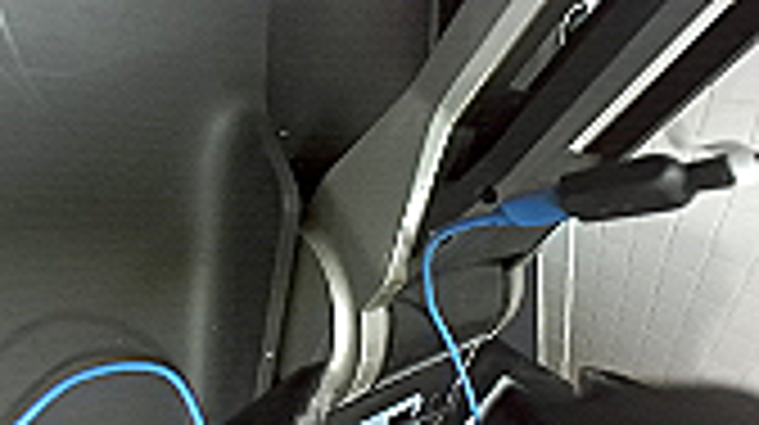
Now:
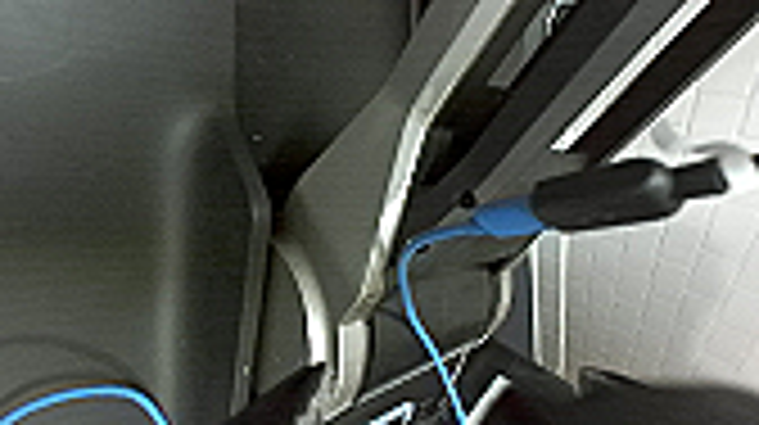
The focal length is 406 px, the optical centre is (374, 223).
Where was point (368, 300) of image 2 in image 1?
[391, 288]
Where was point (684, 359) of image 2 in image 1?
[689, 366]
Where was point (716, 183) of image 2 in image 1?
[723, 179]
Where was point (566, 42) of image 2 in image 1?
[585, 51]
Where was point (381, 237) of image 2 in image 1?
[408, 226]
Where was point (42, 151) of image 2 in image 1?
[94, 142]
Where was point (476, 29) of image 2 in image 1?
[499, 38]
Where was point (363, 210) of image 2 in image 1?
[390, 201]
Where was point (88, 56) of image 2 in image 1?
[136, 55]
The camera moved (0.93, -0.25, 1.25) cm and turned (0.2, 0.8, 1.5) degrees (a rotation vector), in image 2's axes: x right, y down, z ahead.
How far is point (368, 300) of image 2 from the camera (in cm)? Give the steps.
Same point in image 1: (391, 288)
Lens distortion: small
With the camera's turn undone = (391, 288) rotated by (-0.2, -0.8, -1.5) degrees = (387, 289)
Disparity in x = 387 - 368 = 19 px
Pixels from centre = 387 - 374 = 13 px
Depth = (focal length * move right - pixels from centre * move ahead) / disparity = (406 * 0.93 - 13 * 1.25) / 19 = (377.58 - 16.25) / 19 = 361.33 / 19 = 19.0 cm
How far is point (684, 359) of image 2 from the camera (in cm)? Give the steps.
Same point in image 1: (689, 366)
Lens distortion: small
With the camera's turn undone = (689, 366) rotated by (-0.2, -0.8, -1.5) degrees = (684, 358)
Disparity in y = 358 - 359 = -1 px, too small to triangulate
Depth: about 116.9 cm
